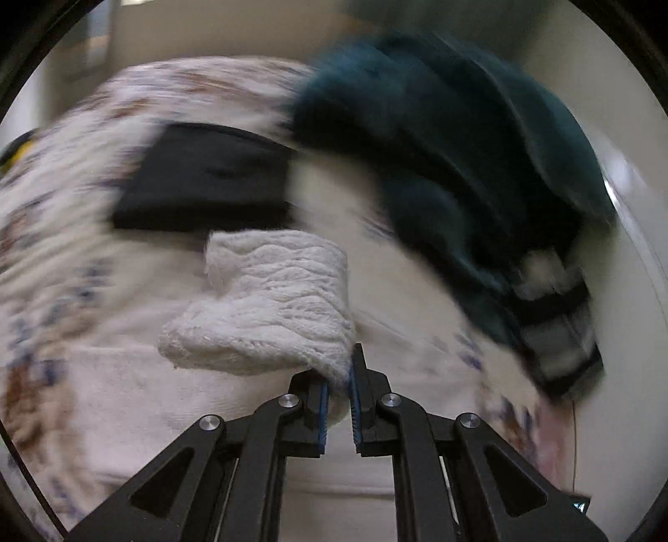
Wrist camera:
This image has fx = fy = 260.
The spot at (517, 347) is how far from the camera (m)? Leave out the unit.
0.355
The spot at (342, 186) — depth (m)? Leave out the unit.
0.404
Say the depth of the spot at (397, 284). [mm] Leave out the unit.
331
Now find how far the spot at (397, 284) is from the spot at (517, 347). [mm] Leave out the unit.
260
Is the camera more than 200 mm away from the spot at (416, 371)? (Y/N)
Y
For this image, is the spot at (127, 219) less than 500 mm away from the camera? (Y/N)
Y
